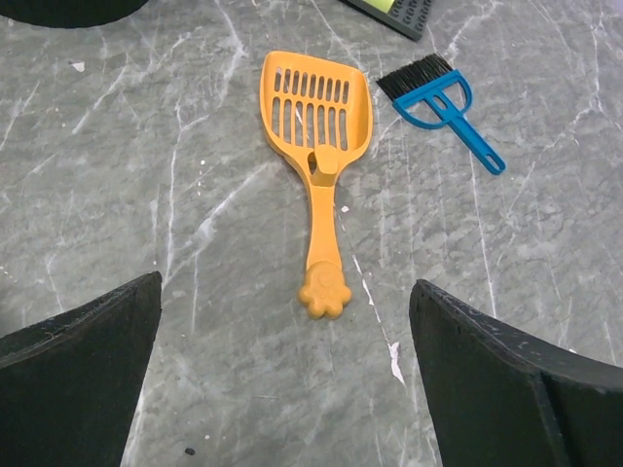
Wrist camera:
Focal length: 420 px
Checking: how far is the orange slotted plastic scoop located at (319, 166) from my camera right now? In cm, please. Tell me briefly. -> About 32.8 centimetres.
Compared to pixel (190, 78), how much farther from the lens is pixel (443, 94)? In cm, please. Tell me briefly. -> It's 8.3 centimetres deeper.
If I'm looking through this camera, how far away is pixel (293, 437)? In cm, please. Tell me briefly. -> Its depth is about 28.6 centimetres.
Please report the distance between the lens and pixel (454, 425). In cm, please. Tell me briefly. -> Maybe 10.1 centimetres.
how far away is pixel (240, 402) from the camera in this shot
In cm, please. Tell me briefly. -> Approximately 28.6 centimetres.
